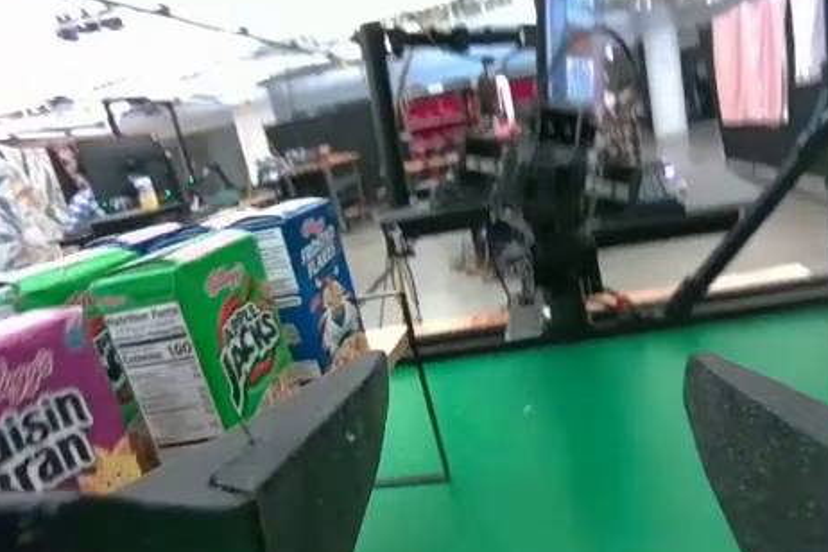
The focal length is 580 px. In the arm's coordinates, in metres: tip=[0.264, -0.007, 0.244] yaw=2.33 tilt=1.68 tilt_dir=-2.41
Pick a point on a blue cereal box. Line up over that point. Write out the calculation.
Blue cereal box: pixel (291, 226)
Where the gripper would land: below the image
Gap right in the image ≈ -0.127 m
Gap up in the image ≈ 0.246 m
Image right, in the arm's axes = (cos(yaw), sin(yaw)) = (cos(2.33), sin(2.33)) = (-0.688, 0.725)
Image up, in the arm's axes = (-sin(yaw), cos(yaw)) = (-0.725, -0.688)
Move = gap right * image right + gap up * image up = -0.127 * (-0.688, 0.725) + 0.246 * (-0.725, -0.688) = (-0.091, -0.261) m
New position = tip + move = (0.264, -0.007) + (-0.091, -0.261) = (0.173, -0.268) m
Length of the move = sqrt((-0.091)^2 + (-0.261)^2) = 0.276 m
Lined up already (within 0.02 m)? 0.276 >= 0.02, so no
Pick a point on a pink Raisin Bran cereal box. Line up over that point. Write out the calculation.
Pink Raisin Bran cereal box: pixel (17, 429)
Where the gripper would land: below the image
Gap right in the image ≈ -0.150 m
Gap up in the image ≈ 0.048 m
Image right, in the arm's axes = (cos(yaw), sin(yaw)) = (cos(2.33), sin(2.33)) = (-0.688, 0.725)
Image up, in the arm's axes = (-sin(yaw), cos(yaw)) = (-0.725, -0.688)
Move = gap right * image right + gap up * image up = -0.150 * (-0.688, 0.725) + 0.048 * (-0.725, -0.688) = (0.068, -0.142) m
New position = tip + move = (0.264, -0.007) + (0.068, -0.142) = (0.332, -0.149) m
Length of the move = sqrt(0.068^2 + (-0.142)^2) = 0.157 m
Lined up already (within 0.02 m)? 0.157 >= 0.02, so no
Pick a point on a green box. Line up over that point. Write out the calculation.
Green box: pixel (183, 301)
Where the gripper would land: below the image
Gap right in the image ≈ -0.139 m
Gap up in the image ≈ 0.131 m
Image right, in the arm's axes = (cos(yaw), sin(yaw)) = (cos(2.33), sin(2.33)) = (-0.688, 0.725)
Image up, in the arm's axes = (-sin(yaw), cos(yaw)) = (-0.725, -0.688)
Move = gap right * image right + gap up * image up = -0.139 * (-0.688, 0.725) + 0.131 * (-0.725, -0.688) = (0.001, -0.191) m
New position = tip + move = (0.264, -0.007) + (0.001, -0.191) = (0.265, -0.198) m
Length of the move = sqrt(0.001^2 + (-0.191)^2) = 0.191 m
Lined up already (within 0.02 m)? 0.191 >= 0.02, so no
